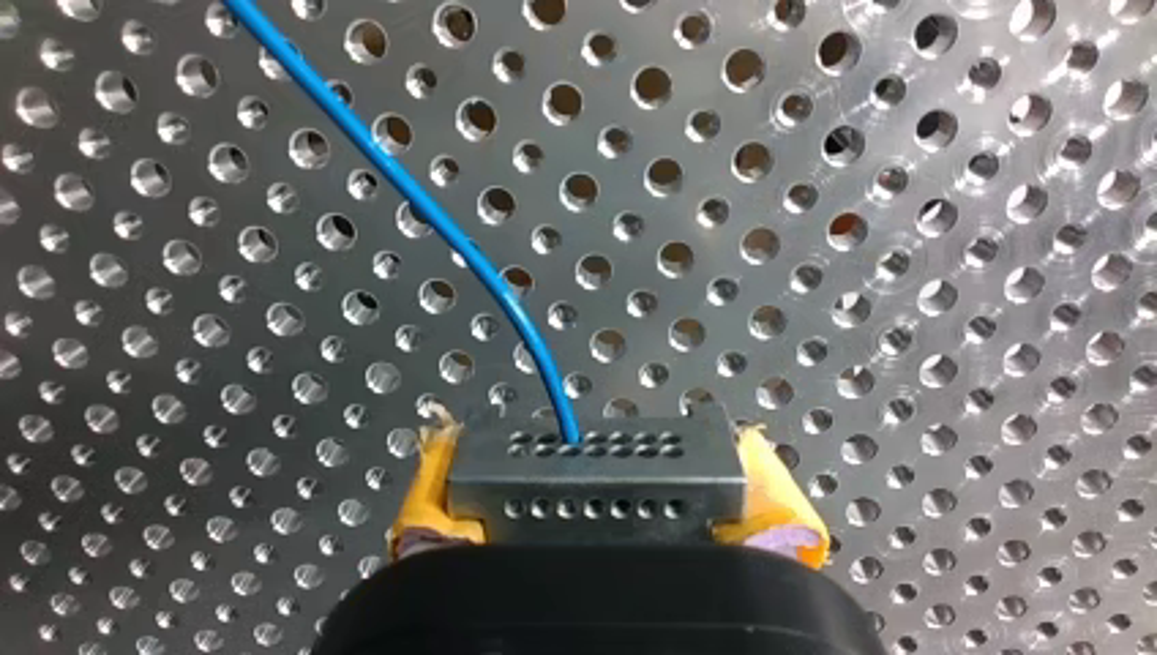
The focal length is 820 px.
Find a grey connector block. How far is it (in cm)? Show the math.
Location: (631, 487)
Edges: (451, 474), (743, 474)
Apparent size = 743 - 451 = 292 px
Real size ≈ 4.2 cm
Distance = focal length · real size / apparent size = 820 · 4.2 / 292 = 11.8 cm
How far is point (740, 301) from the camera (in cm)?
20.2
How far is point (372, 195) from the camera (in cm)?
19.6
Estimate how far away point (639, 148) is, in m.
0.19
